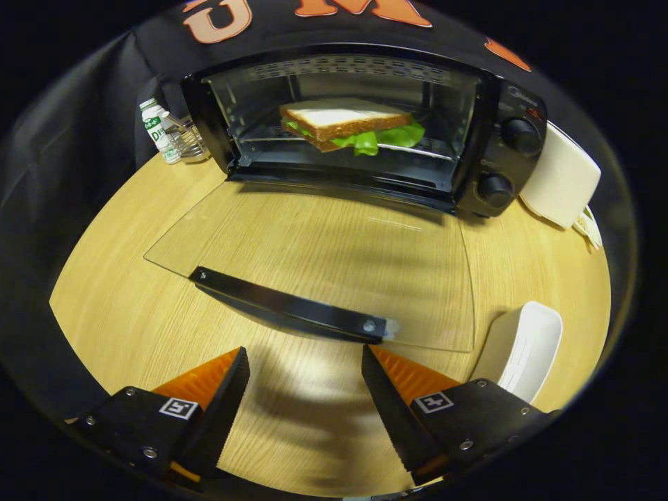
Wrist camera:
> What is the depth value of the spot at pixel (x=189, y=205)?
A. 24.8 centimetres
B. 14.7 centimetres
A. 24.8 centimetres
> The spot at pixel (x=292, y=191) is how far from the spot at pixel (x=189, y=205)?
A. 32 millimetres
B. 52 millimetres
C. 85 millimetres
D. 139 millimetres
D. 139 millimetres
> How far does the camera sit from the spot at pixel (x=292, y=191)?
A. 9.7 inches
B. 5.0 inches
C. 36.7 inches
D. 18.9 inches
A. 9.7 inches
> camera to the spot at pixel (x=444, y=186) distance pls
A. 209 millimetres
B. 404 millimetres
A. 209 millimetres
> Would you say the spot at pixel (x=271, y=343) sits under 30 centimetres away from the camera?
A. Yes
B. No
A. Yes
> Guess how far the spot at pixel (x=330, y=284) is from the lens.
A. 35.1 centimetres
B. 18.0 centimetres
B. 18.0 centimetres
